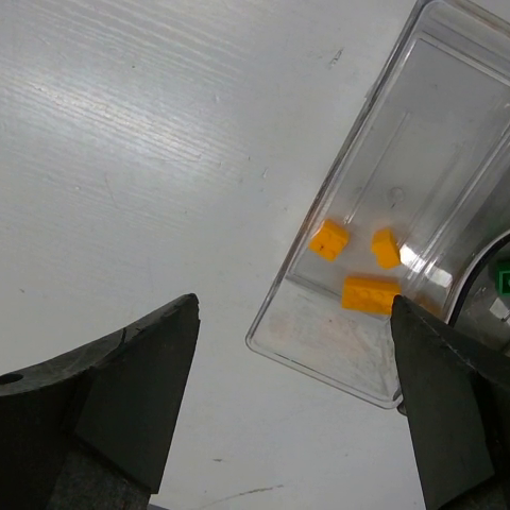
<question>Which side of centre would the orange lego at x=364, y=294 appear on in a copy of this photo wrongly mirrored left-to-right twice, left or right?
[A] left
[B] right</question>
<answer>B</answer>
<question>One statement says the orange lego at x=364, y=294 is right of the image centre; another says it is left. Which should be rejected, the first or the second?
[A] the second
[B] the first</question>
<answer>A</answer>
